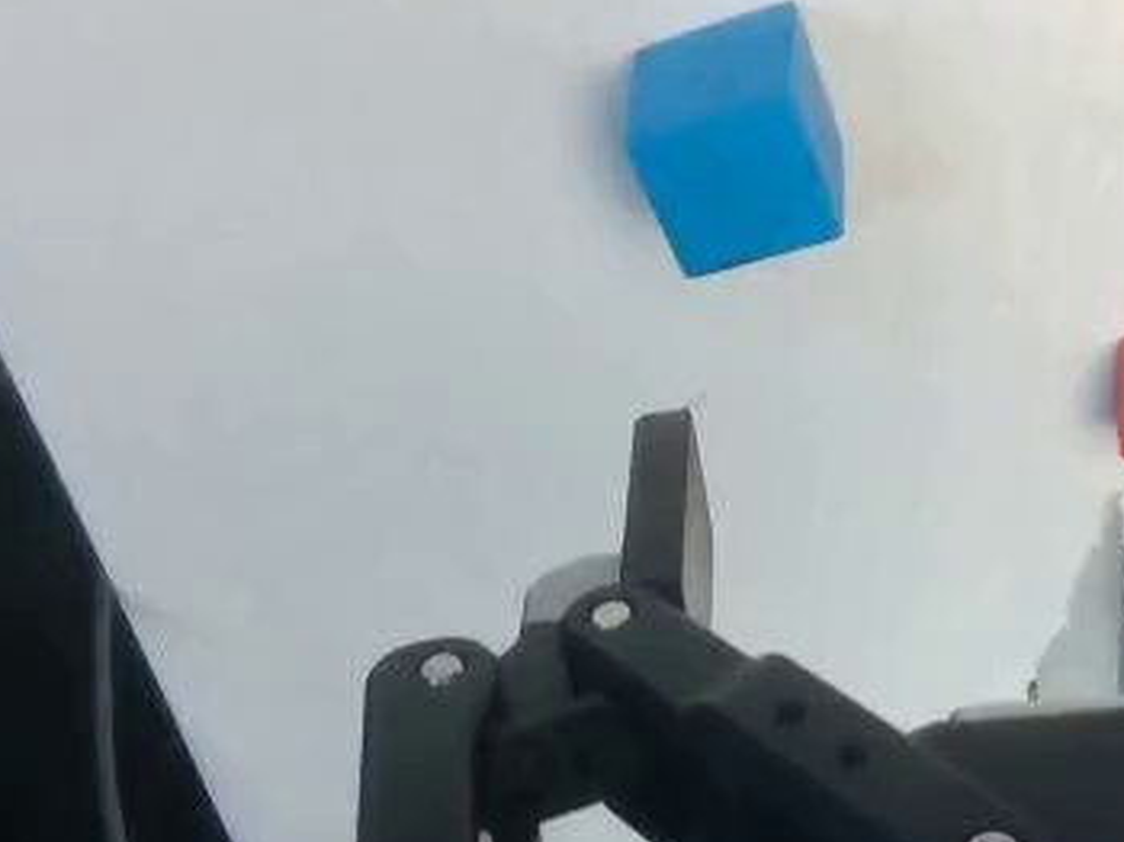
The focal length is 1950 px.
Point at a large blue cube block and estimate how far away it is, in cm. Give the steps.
Position in the image: (733, 139)
Edge pixels: (700, 31), (767, 256)
Size in the image = √((767 − 700)² + (256 − 31)²) = 235 px
Actual size ≈ 6.4 cm
Distance = focal length × actual size ÷ size in the image = 1950 × 6.4 ÷ 235 = 53.1 cm
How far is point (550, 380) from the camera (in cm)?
66.4
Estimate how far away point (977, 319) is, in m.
0.638
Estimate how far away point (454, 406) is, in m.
0.674
